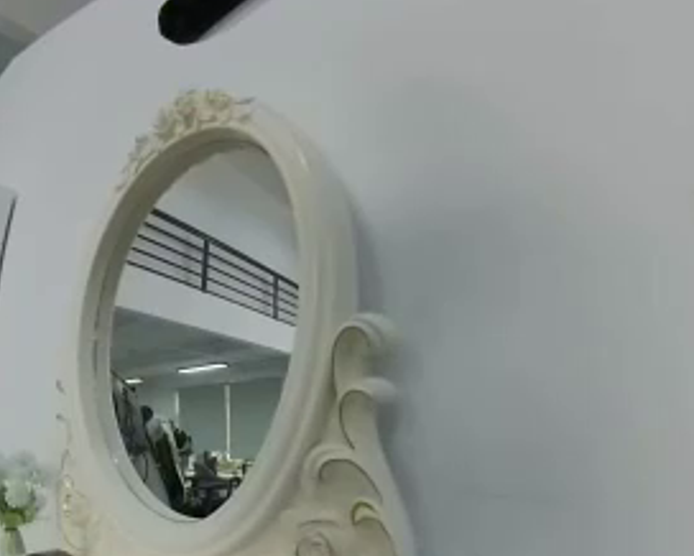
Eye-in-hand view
As seen in the photo, which lies farther from the camera: the surface at 110,445 or the white wall at 616,286?
=> The surface at 110,445.
How do the surface at 16,511 and the surface at 690,251 compare, which is closer to the camera?
=> The surface at 690,251.
How far is the surface at 690,251 located from the white wall at 616,286? A rough figure will do.
=> 9 centimeters.
Camera-to-surface at 338,488 range? A rough figure will do.
=> 33 centimeters.
Need to know if the surface at 310,460 is further from the camera than the surface at 381,539.
=> Yes.
Depth reading at the surface at 554,475? A rough figure will do.
=> 31 centimeters.
